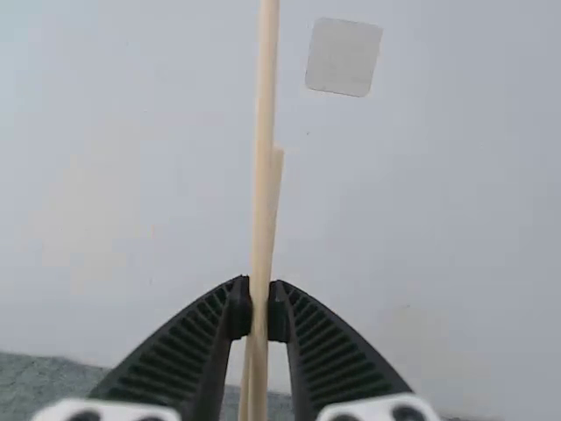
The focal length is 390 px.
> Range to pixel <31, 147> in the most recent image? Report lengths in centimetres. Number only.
41.3
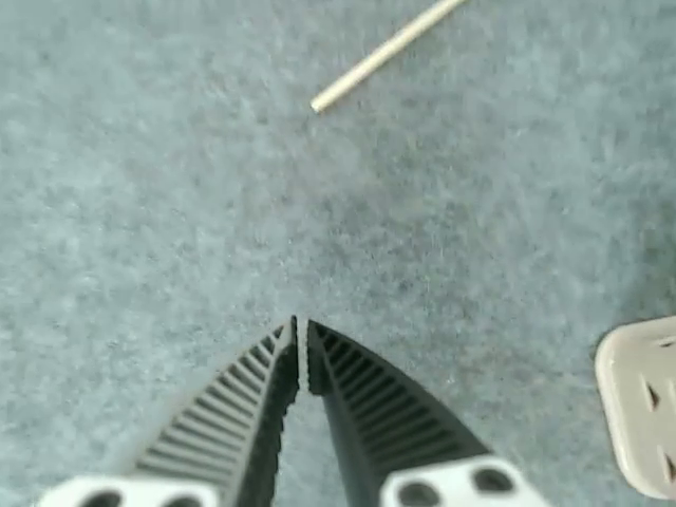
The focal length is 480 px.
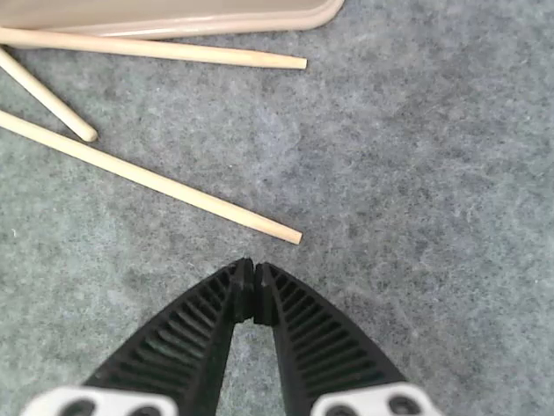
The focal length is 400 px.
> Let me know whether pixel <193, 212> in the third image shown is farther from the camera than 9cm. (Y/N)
Y
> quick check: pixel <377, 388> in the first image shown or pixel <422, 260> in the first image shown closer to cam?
pixel <377, 388> in the first image shown
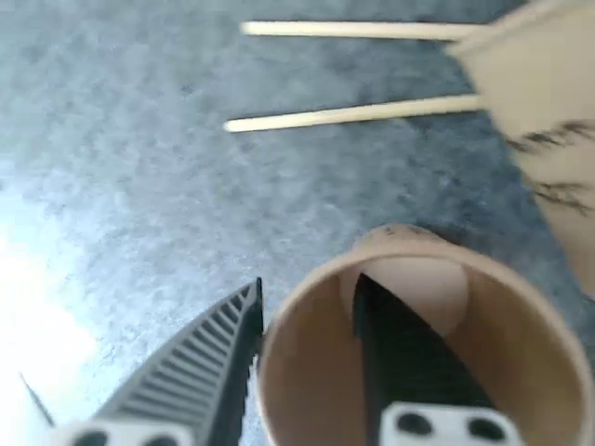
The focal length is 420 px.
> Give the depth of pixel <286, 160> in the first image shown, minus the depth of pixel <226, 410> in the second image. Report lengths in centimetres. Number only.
30.3
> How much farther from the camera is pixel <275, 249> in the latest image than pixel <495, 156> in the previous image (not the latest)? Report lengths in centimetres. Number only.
6.3
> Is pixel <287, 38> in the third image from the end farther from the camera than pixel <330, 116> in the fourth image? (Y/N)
Y
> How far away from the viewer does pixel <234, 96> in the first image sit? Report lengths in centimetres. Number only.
38.4
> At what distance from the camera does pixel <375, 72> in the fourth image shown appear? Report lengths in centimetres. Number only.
17.7
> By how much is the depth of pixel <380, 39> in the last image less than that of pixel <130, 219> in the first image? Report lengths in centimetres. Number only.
25.7
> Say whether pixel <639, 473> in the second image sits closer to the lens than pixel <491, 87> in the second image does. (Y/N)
Y
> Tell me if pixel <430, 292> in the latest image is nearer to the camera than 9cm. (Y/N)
N
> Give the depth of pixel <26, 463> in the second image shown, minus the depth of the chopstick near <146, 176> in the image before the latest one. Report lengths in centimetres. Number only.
6.0
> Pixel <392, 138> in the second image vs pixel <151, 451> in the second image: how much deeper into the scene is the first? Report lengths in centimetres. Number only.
14.1
